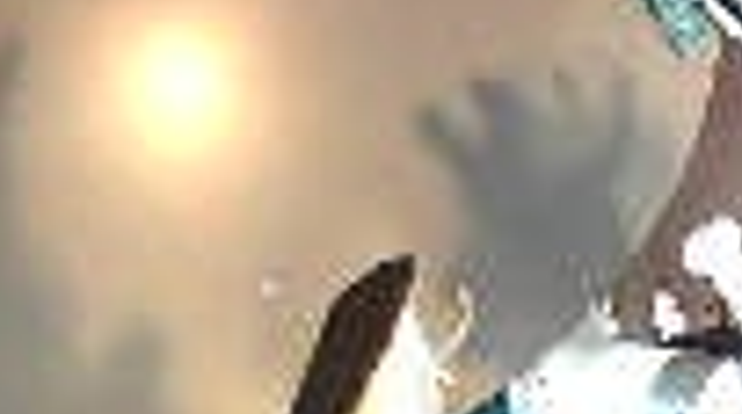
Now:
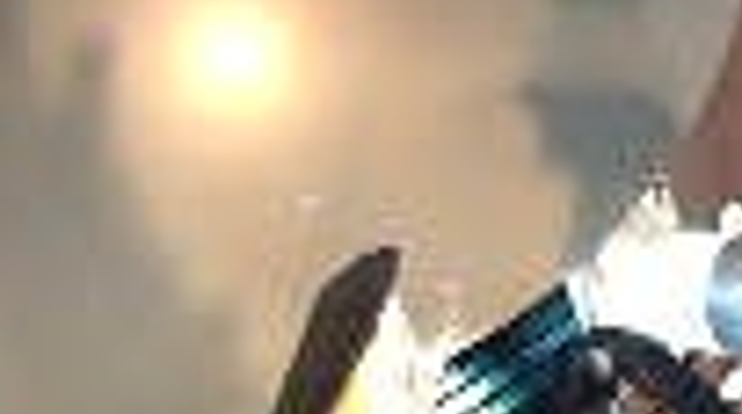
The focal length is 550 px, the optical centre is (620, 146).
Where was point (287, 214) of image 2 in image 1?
[244, 292]
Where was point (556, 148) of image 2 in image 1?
[507, 264]
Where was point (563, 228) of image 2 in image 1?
[511, 335]
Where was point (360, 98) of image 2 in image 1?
[331, 185]
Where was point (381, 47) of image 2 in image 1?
[359, 137]
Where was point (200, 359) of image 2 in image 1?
out of view
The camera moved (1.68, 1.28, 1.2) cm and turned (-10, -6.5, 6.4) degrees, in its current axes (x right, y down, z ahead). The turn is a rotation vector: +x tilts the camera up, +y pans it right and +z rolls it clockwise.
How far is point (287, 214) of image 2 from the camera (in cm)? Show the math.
Match in image 1: (244, 292)
Lens distortion: too large to triangulate
Depth: about 24.1 cm
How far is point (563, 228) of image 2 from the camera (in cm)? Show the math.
Match in image 1: (511, 335)
Lens distortion: too large to triangulate
Depth: about 35.2 cm
